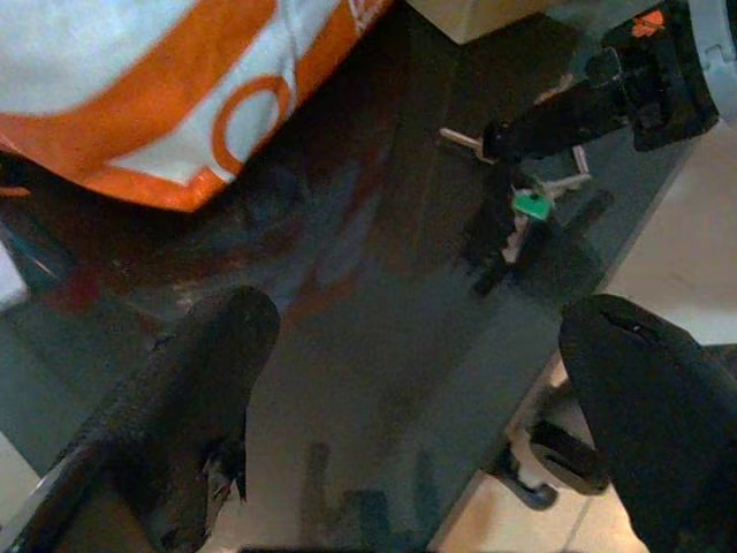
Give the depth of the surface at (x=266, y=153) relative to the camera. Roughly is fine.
28 centimetres from the camera.

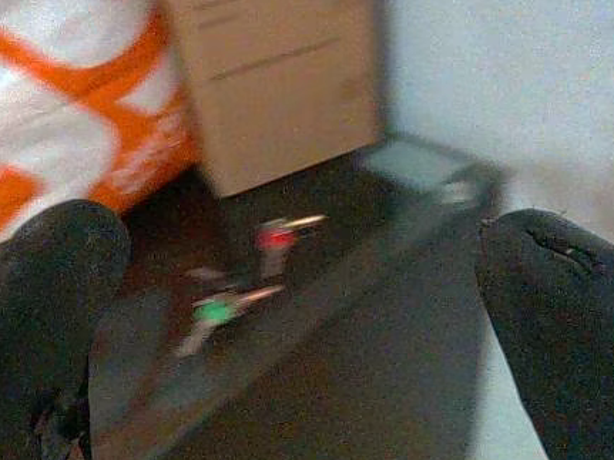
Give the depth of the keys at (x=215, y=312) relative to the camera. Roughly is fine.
43 centimetres from the camera.

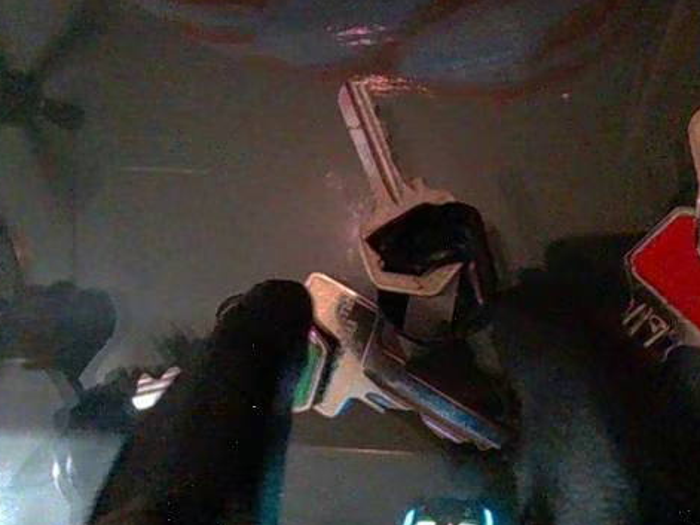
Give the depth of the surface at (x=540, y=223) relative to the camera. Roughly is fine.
12 centimetres from the camera.

